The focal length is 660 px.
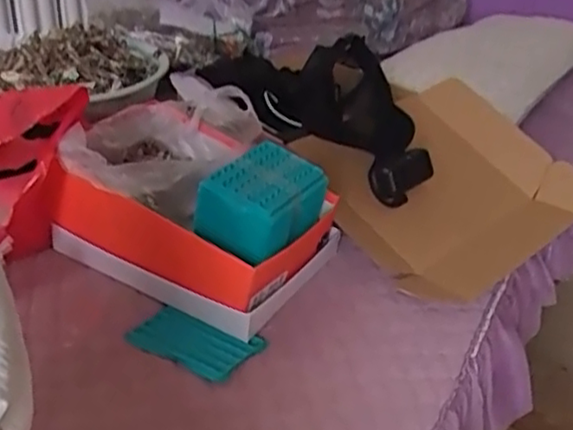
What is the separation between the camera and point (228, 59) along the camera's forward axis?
1230mm

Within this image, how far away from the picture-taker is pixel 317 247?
2.634ft

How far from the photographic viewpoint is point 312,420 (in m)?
0.633

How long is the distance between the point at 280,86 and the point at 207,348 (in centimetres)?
55.5

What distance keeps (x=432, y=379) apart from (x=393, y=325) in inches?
2.82

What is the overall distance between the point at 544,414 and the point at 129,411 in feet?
2.936

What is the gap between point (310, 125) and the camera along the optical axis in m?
1.056

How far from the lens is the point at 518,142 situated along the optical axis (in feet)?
3.211

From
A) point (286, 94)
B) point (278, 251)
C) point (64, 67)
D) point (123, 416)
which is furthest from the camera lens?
point (286, 94)

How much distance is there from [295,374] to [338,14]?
2.790 ft

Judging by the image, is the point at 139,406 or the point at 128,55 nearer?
the point at 139,406

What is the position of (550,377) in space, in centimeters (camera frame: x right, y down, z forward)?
(53.3, 32.7, 133.7)

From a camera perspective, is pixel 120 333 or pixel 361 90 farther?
pixel 361 90

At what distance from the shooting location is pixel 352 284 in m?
0.803

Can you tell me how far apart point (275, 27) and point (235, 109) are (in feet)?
1.527

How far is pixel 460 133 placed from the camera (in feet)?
3.347

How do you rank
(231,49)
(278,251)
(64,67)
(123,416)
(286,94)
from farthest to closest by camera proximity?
(231,49)
(286,94)
(64,67)
(278,251)
(123,416)

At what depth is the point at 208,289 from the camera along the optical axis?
699 millimetres

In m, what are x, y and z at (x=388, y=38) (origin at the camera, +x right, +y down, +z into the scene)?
(0.216, -0.374, 1.406)

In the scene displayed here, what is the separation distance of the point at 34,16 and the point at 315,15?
0.554 meters

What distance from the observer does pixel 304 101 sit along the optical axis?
105.5 cm

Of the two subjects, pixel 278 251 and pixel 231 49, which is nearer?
pixel 278 251

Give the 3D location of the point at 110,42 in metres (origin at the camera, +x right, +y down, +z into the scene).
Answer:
(-0.283, -0.278, 1.070)
